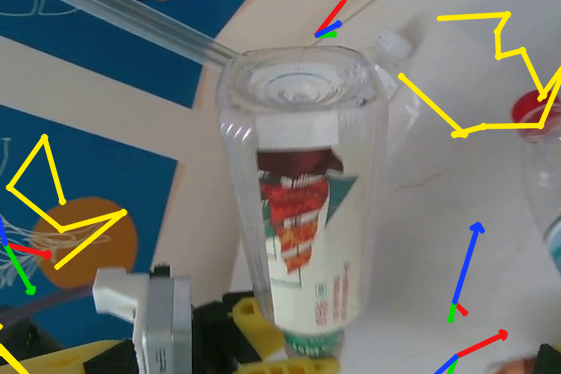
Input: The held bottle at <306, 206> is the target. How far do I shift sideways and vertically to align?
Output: left 10 mm and up 10 mm
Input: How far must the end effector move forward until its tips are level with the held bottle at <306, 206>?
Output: 63 mm
